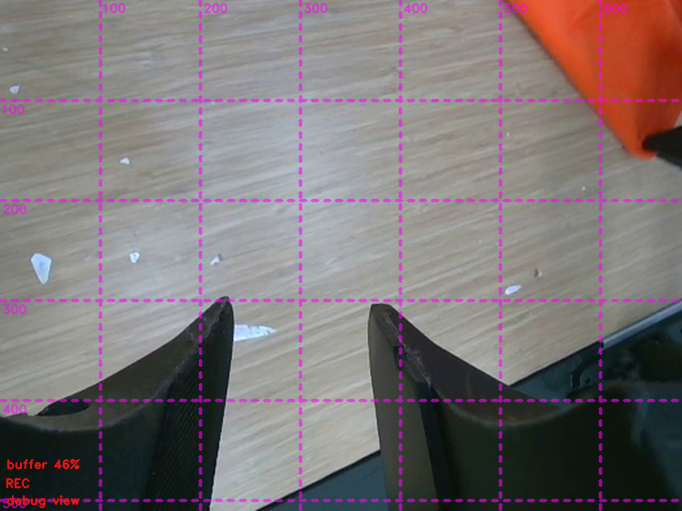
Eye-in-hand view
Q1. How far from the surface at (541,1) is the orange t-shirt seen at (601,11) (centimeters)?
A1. 6.0 cm

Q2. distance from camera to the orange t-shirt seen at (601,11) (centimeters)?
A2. 38.0 cm

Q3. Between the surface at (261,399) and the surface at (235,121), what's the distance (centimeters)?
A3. 18.5 cm

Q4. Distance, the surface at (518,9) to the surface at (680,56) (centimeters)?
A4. 17.6 cm

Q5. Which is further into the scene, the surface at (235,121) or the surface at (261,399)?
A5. The surface at (261,399)

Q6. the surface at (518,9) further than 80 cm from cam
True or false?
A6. False

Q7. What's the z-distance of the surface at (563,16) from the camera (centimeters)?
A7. 36.5 cm

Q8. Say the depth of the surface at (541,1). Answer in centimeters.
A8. 35.3 cm

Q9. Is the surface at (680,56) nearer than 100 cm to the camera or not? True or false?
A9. True

